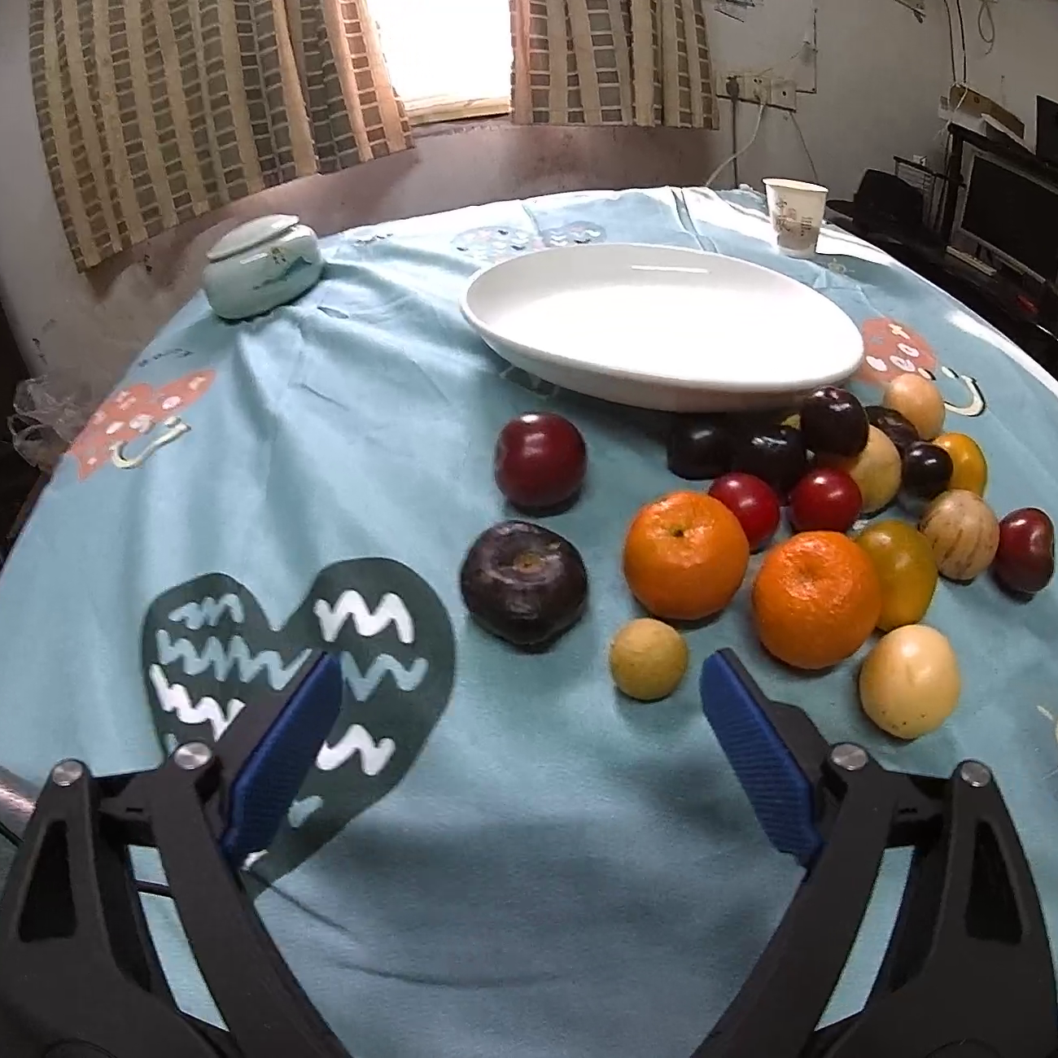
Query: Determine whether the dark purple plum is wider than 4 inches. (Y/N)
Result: N
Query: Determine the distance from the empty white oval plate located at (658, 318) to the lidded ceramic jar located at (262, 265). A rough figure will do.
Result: 15 inches
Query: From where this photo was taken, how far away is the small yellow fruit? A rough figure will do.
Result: 6 inches
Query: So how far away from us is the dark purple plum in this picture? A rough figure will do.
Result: 6 inches
